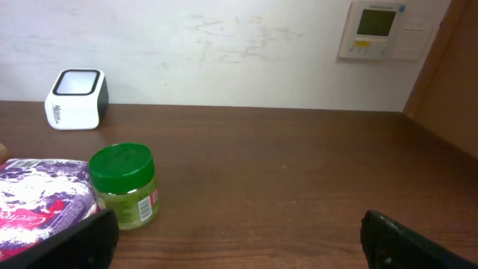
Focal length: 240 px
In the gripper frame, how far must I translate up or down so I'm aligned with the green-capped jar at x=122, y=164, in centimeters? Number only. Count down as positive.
6.7
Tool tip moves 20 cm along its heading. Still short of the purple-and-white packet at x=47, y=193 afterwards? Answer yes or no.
no
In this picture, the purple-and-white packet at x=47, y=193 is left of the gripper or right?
left
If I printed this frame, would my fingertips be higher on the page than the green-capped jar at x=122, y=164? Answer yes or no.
no
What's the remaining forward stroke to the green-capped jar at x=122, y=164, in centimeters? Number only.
14.9
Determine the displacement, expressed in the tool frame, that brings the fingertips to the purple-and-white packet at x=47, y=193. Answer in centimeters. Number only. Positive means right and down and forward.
[-19.4, 8.6, 12.4]
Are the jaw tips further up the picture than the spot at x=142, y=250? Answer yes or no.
yes
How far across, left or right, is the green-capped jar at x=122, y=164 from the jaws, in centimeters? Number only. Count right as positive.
-12.4
